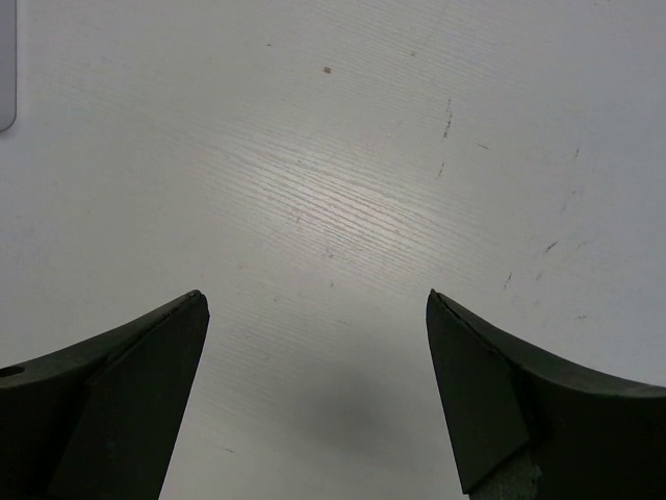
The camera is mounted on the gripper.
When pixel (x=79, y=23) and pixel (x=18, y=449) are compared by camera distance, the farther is pixel (x=79, y=23).
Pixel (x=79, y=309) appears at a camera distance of 34.6 centimetres.
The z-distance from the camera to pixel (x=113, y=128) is 35.3 centimetres.
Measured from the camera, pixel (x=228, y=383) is 33.4 centimetres away.
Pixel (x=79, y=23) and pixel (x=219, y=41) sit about 13.0 centimetres from each other.
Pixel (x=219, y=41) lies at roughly 35.1 centimetres from the camera.
